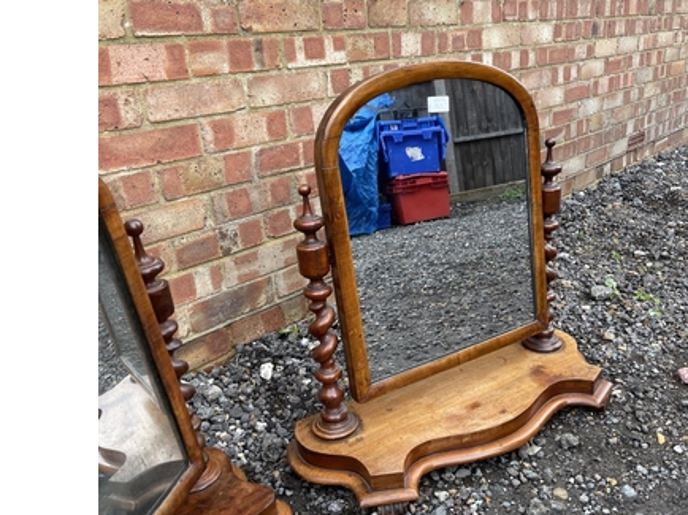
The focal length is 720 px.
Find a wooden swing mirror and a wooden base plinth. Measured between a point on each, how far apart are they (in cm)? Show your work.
Wooden swing mirror: pixel (438, 331), depth ≈ 121.5 cm
Wooden base plinth: pixel (447, 422), depth ≈ 115.5 cm
Offset across the image ≈ 14.0 cm
Depth offset = 121.5 - 115.5 = 6.0 cm
Straight-line distance = √(offset across the image² + depth offset²) = √(14.0² + 6.0²) = 15.2 cm
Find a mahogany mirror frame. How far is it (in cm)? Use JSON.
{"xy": [172, 398], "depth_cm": 95.7}
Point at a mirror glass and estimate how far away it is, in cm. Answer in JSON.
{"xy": [127, 419], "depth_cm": 88.4}
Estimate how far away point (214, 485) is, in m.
1.04
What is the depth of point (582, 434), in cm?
123.4
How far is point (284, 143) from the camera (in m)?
1.44
